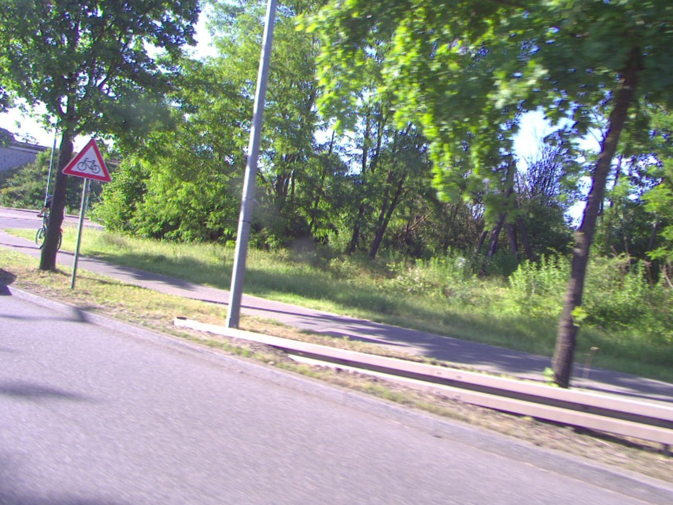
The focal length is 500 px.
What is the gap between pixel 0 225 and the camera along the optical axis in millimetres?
32497

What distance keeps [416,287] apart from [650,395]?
9189mm

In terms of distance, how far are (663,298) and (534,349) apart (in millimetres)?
6418

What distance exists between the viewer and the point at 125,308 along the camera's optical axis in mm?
8602

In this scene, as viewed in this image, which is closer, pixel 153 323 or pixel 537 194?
pixel 153 323

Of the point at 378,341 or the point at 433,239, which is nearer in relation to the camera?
the point at 378,341

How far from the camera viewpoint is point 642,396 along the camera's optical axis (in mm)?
6314

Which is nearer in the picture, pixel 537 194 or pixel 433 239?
pixel 537 194

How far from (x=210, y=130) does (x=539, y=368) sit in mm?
20544

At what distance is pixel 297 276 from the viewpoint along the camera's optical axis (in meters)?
16.2

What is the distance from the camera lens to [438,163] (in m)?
6.72

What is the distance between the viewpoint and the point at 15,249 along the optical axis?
17.2 meters

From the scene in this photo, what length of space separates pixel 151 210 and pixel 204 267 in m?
9.33

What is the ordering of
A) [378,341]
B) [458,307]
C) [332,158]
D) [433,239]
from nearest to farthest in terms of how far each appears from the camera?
[378,341] < [458,307] < [332,158] < [433,239]

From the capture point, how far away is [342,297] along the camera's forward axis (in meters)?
12.5

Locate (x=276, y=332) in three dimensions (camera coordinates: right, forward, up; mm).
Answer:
(-945, 7956, -1234)

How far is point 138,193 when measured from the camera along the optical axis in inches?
1153

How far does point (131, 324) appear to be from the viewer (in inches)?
294

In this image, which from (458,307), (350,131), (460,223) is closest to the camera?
(350,131)

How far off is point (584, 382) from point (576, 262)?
93.7 inches

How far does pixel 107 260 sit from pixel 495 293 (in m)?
12.4

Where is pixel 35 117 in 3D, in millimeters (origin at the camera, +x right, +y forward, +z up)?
(-6568, 11222, 2837)

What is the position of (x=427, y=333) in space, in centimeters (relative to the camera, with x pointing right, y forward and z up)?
(179, 957, -152)
